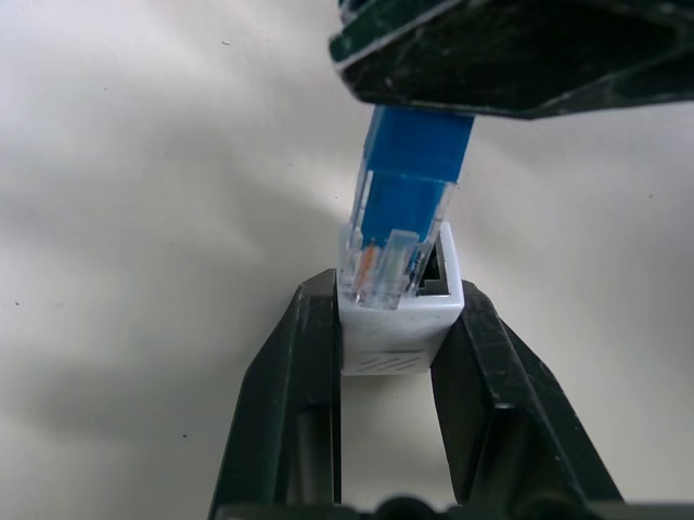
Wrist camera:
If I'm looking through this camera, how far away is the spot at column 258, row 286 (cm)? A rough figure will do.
10 centimeters, roughly.
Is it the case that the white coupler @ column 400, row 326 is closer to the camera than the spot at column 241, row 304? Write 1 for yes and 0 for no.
1
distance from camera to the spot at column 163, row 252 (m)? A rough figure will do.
Close to 0.10 meters.
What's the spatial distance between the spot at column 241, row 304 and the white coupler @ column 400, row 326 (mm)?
They're about 44 millimeters apart.
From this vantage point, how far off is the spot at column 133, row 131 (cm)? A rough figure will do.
Looks like 11 centimeters.
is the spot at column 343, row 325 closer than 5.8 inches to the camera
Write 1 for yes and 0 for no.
1
